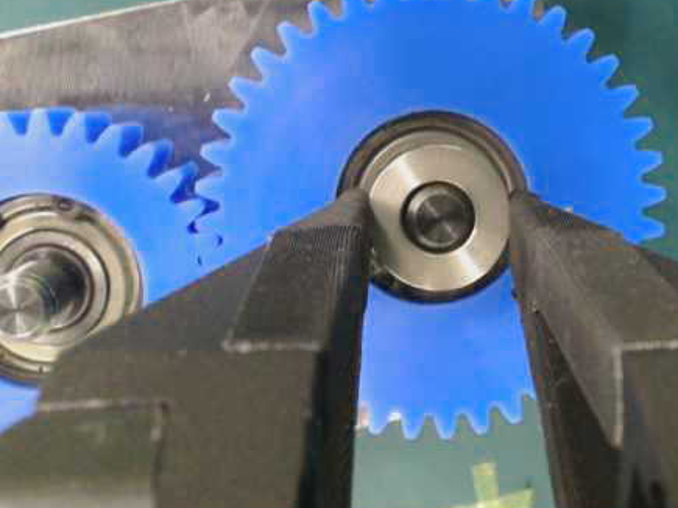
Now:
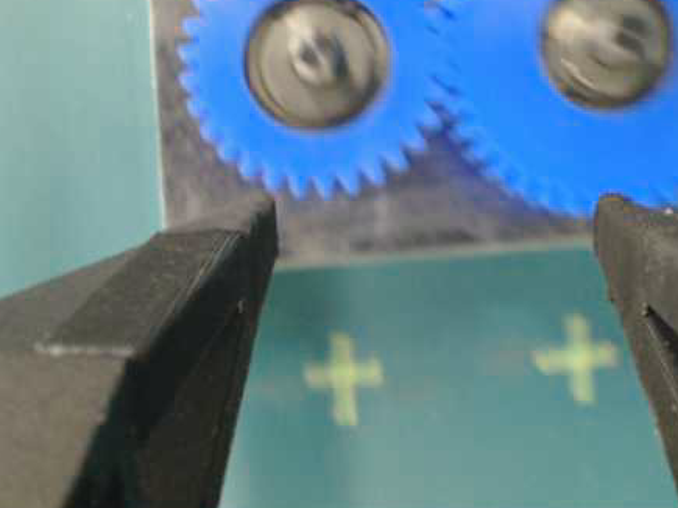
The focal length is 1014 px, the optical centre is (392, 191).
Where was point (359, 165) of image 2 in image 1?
hidden
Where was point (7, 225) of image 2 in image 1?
out of view
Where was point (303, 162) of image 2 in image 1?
hidden
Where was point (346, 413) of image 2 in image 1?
out of view
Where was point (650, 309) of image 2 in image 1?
on the gripper
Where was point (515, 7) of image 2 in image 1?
[301, 181]
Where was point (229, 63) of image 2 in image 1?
out of view
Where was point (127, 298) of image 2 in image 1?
on the gripper
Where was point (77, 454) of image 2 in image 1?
on the gripper
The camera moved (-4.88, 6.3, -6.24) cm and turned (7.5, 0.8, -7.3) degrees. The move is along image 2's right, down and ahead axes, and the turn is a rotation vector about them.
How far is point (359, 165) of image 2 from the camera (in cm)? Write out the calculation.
Match in image 1: hidden, so can't triangulate
Depth ≈ 23.7 cm
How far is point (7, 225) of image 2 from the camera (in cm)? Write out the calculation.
Match in image 1: out of view, so can't triangulate
Depth ≈ 29.2 cm
